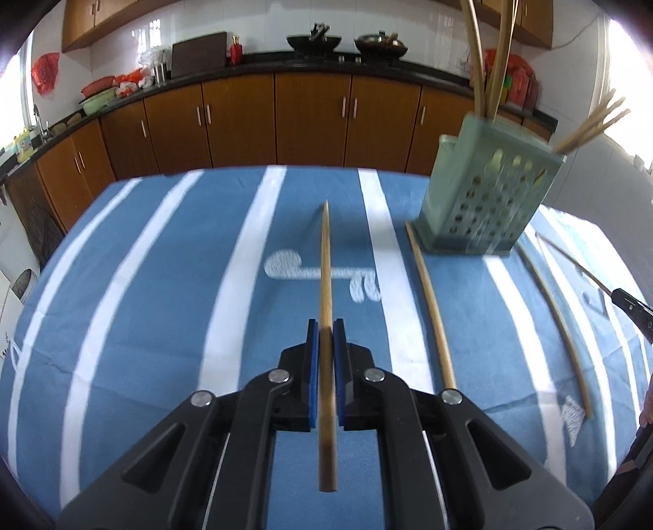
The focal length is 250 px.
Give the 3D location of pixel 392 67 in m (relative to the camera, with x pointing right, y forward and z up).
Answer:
(0.406, 1.135, 1.219)

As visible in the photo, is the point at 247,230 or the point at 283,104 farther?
the point at 283,104

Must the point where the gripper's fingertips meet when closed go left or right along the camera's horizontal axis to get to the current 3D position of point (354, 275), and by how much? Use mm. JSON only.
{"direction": "right", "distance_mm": 25}

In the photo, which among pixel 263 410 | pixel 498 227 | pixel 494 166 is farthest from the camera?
pixel 498 227

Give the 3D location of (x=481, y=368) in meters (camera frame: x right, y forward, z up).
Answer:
(0.122, 0.157, -0.080)

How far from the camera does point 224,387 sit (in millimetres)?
142

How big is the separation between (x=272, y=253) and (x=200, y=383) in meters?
0.130

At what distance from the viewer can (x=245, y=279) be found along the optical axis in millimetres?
205

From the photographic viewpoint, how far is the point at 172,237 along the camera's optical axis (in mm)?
236

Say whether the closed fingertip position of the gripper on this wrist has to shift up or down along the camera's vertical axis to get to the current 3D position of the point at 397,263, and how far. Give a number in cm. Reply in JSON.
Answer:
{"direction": "up", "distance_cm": 3.8}

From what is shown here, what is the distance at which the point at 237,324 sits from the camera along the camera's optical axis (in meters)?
0.175

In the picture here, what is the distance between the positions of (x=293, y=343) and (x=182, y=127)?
1.429 m

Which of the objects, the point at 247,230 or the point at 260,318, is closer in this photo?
the point at 260,318

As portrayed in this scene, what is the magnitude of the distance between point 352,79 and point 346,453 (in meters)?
1.357

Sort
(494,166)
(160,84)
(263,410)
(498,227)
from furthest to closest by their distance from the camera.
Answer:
(160,84), (498,227), (494,166), (263,410)

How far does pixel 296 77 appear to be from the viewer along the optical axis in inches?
37.87

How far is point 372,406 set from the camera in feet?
0.224

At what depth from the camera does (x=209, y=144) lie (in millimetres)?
1166

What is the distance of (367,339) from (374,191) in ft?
0.682

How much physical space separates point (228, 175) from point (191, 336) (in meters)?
0.248

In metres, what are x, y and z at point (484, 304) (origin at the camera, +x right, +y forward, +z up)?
(0.148, 0.199, -0.036)

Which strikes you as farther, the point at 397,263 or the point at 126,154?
the point at 126,154

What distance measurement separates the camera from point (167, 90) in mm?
880

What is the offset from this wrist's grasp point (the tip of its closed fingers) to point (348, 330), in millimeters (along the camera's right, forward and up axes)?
(17, 48, -12)

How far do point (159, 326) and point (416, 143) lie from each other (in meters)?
1.483

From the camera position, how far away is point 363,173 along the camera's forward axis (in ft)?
1.140

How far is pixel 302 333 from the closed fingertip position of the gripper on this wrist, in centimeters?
5.0
